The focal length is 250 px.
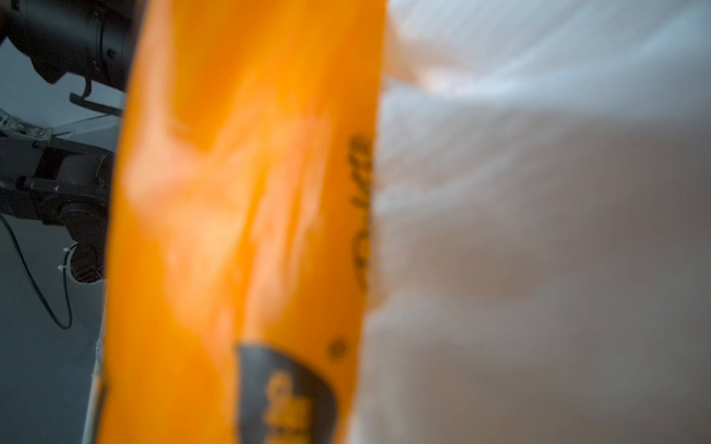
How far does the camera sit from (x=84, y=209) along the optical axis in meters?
0.27

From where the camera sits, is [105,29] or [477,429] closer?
[477,429]

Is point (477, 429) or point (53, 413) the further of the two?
point (53, 413)

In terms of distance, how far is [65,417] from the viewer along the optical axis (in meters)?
0.28

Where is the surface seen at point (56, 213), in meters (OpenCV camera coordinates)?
(-0.322, -0.012, 0.276)

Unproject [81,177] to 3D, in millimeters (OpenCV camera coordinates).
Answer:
(-279, -47, 263)

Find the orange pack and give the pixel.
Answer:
[230,230]

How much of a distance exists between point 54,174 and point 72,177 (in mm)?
16

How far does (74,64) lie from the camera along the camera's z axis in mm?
180

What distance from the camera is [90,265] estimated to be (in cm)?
35.8

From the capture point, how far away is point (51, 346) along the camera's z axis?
31.1cm

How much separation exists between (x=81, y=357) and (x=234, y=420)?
15.58 inches

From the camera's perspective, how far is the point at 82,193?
262 mm

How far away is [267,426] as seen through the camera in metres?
0.08

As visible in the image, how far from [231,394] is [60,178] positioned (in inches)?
12.42

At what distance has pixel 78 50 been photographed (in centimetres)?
17.3

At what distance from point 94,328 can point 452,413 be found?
43.7 cm

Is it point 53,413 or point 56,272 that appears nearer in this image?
point 53,413
